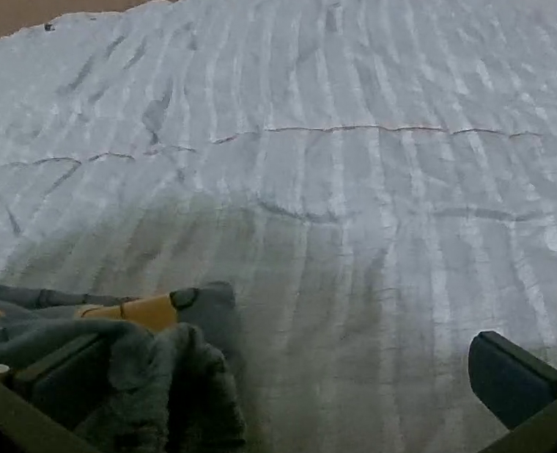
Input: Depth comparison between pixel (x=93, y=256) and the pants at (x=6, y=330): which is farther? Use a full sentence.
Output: Comparing the pants at (x=6, y=330) and pixel (x=93, y=256), the more distant object is pixel (x=93, y=256).
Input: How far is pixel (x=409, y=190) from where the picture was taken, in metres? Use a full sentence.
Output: In camera coordinates, pixel (x=409, y=190) has a depth of 0.242 metres.
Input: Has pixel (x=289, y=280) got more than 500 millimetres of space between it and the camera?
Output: nope
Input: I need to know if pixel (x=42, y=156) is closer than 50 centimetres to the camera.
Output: yep
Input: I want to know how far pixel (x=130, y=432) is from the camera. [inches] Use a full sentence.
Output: The camera sees pixel (x=130, y=432) at a depth of 4.9 inches.
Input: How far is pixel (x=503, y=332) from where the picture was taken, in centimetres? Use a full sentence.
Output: The distance from the camera to pixel (x=503, y=332) is 17.3 centimetres.
